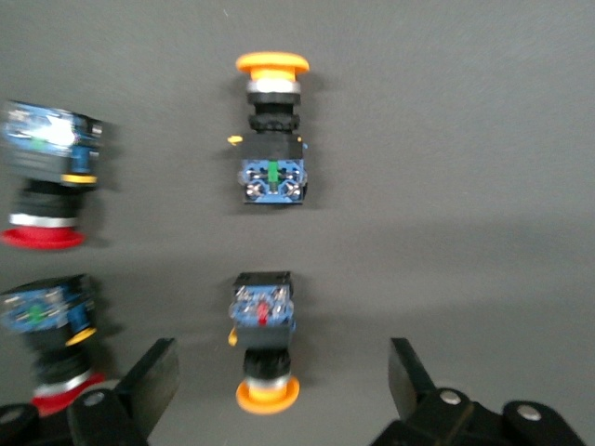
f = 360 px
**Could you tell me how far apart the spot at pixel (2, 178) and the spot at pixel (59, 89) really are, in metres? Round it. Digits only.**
0.07

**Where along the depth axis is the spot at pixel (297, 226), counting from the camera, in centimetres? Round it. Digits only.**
23

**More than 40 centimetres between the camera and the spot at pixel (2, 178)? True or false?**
false

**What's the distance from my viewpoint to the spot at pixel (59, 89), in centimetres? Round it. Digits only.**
21

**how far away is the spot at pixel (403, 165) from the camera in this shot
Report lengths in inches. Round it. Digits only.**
9

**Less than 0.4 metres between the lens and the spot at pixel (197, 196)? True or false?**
true

